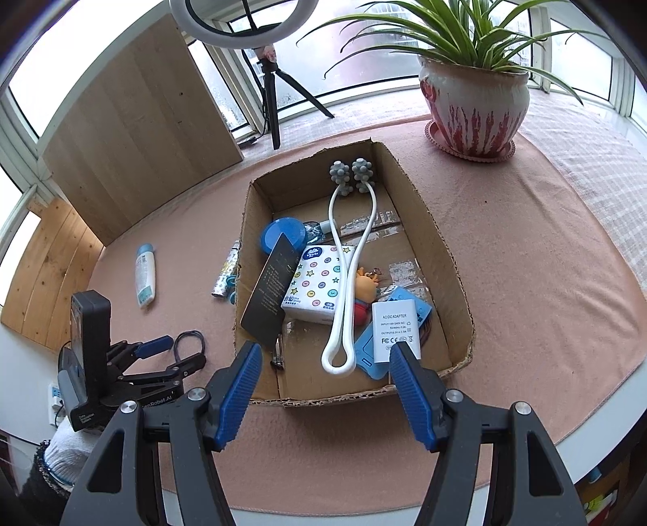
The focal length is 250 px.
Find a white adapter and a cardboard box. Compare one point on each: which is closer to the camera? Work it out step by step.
White adapter: at (394, 318), depth ≈ 18.0 cm
Cardboard box: at (412, 256), depth ≈ 24.1 cm
Compare the depths: 18.0 < 24.1
Closer: white adapter
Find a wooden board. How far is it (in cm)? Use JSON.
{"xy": [146, 132], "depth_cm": 36.9}
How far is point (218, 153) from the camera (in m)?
0.449
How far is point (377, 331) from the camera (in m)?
0.180
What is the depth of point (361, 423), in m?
0.184
